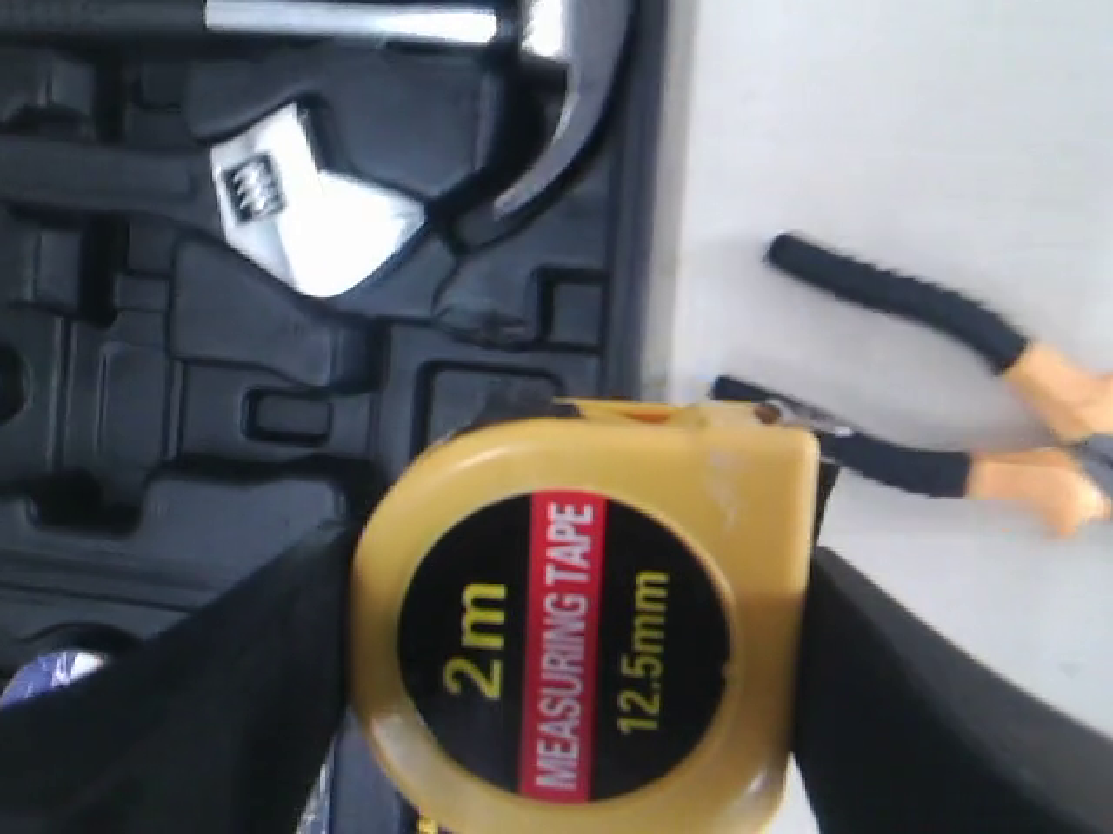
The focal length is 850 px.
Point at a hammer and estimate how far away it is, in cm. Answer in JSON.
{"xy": [574, 39], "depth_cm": 21.9}
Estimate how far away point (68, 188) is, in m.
0.237
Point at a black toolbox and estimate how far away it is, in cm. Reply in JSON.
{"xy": [199, 412], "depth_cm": 25.1}
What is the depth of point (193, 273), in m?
0.232
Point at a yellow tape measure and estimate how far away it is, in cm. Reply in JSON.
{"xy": [578, 589], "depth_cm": 10.3}
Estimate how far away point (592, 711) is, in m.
0.105
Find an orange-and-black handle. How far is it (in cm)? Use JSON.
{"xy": [1072, 398], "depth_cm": 21.6}
